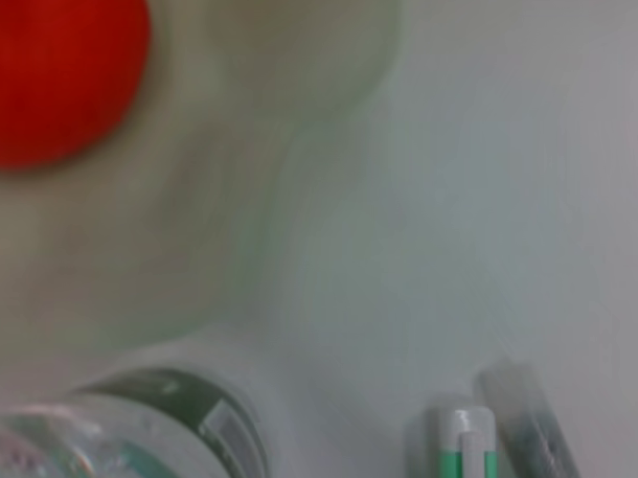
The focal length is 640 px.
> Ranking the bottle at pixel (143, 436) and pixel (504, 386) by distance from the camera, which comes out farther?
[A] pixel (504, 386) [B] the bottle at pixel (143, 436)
A
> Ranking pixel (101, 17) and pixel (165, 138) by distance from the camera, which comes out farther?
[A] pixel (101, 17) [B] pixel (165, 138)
B
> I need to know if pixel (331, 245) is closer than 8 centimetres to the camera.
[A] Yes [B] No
B
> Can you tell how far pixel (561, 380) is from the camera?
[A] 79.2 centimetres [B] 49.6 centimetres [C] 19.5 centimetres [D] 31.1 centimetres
C
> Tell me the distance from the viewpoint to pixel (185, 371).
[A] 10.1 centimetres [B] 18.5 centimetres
B
